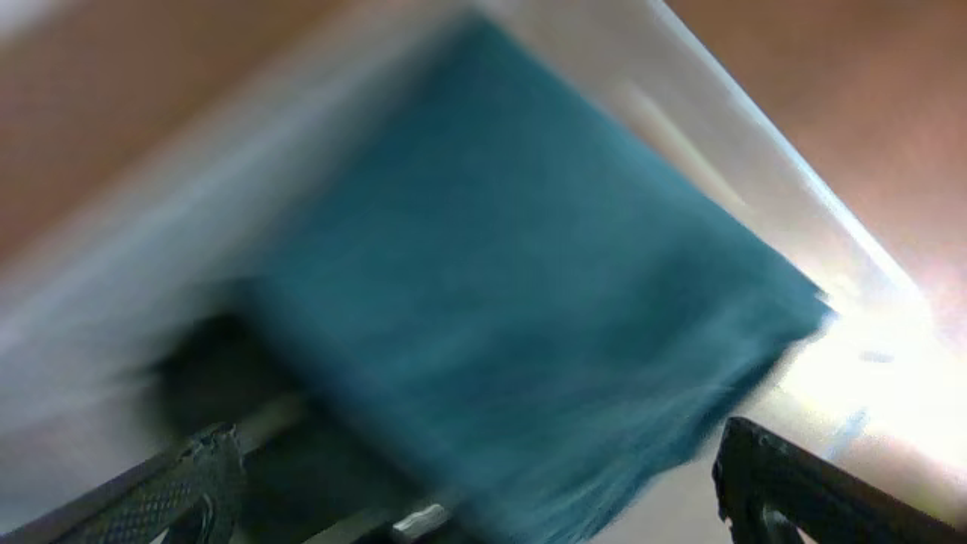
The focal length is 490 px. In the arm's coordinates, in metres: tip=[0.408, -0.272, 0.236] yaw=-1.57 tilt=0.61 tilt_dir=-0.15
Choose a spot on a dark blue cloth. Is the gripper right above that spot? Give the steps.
Dark blue cloth: pixel (535, 315)
Going straight down, the gripper lands at: (453, 390)
Offset right in the picture ~ 0.037 m
Offset up in the picture ~ 0.035 m
Picture right, in the arm's axes = (cos(yaw), sin(yaw)) = (cos(-1.57), sin(-1.57)) = (0.001, -1.000)
Picture up, in the arm's axes = (-sin(yaw), cos(yaw)) = (1.000, 0.001)
Move = offset right * picture right + offset up * picture up = 0.037 * (0.001, -1.000) + 0.035 * (1.000, 0.001) = (0.035, -0.037) m
Goal = tip + move = (0.408, -0.272) + (0.035, -0.037) = (0.443, -0.309) m
Distance to move = sqrt(0.035**2 + (-0.037)**2) = 0.051 m
Lined up (within 0.02 m)? 0.051 >= 0.02, so no
